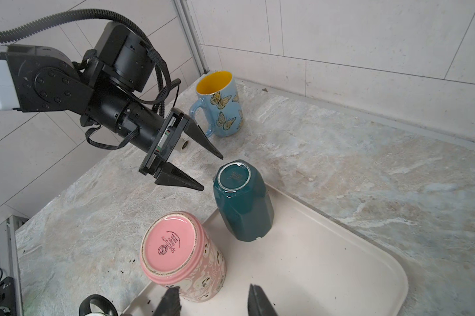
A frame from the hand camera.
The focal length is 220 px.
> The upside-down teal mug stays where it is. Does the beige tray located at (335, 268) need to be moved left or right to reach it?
left
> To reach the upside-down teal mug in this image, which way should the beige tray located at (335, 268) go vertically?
up
